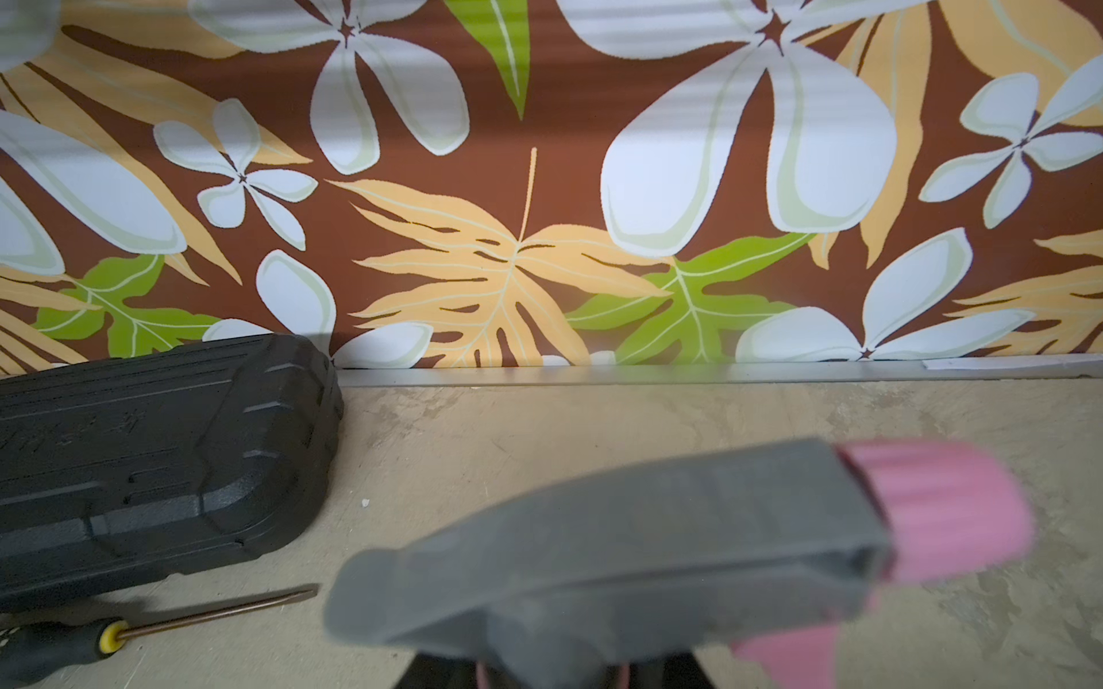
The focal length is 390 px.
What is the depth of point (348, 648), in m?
0.206
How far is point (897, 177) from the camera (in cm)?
25.2
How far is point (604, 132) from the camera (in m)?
0.242
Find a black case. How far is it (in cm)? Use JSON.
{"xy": [166, 455], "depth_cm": 21.5}
